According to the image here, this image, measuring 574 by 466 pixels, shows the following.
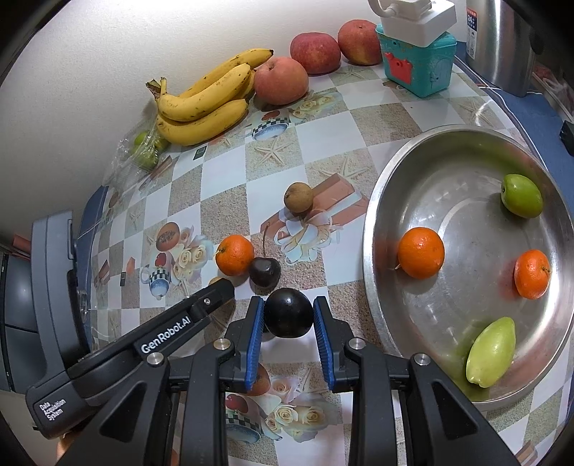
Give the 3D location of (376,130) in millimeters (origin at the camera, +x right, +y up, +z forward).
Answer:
(95, 122, 194)

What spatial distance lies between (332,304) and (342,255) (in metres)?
0.04

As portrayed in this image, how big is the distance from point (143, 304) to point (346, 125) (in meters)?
0.35

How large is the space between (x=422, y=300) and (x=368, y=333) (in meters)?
0.05

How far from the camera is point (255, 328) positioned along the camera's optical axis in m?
0.09

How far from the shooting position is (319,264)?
0.18 meters

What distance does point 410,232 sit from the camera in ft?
0.45

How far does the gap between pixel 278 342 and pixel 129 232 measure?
0.32 meters

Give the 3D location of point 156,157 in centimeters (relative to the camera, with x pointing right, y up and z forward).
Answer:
(-24.0, 16.6, 33.2)

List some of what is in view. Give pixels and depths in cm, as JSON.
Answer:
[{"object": "dark round plum", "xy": [287, 313], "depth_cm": 11.3}]

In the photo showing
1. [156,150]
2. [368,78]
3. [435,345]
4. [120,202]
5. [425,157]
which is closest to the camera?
[435,345]

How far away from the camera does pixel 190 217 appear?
259mm

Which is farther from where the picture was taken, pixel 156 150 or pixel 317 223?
pixel 156 150

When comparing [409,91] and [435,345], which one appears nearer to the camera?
[435,345]

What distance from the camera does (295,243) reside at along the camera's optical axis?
0.20 m

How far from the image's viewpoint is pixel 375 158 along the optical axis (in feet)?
0.61

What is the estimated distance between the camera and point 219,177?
0.833 ft

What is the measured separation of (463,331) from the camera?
0.12 metres
